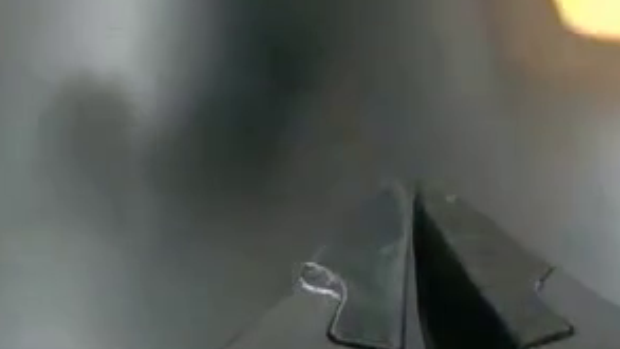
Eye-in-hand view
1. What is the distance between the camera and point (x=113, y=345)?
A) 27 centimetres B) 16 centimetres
A
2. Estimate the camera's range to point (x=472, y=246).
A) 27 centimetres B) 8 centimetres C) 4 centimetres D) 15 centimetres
B
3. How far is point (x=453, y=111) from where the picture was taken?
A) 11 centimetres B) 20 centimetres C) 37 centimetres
C
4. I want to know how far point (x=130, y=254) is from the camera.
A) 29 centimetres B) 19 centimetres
A
